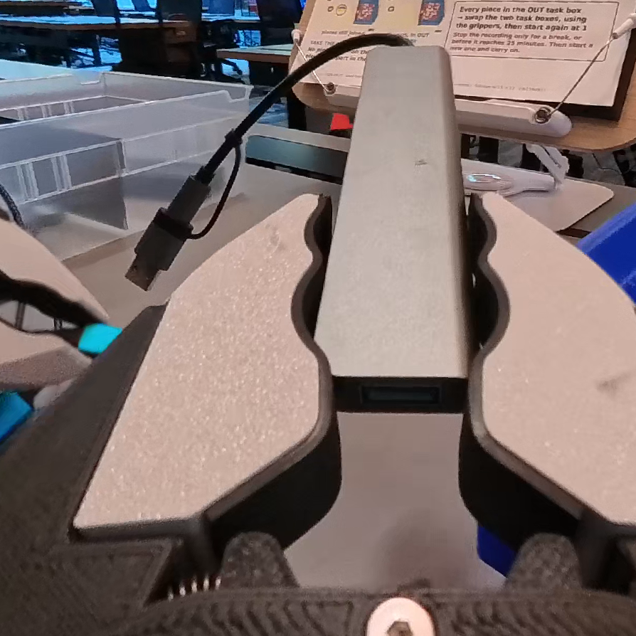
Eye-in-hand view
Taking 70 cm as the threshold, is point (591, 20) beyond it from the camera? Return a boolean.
False
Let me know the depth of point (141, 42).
About 337.2 cm
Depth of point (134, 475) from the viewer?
About 7.5 cm
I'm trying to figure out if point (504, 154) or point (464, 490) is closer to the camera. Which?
Point (464, 490)
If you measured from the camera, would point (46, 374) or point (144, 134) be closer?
Point (46, 374)
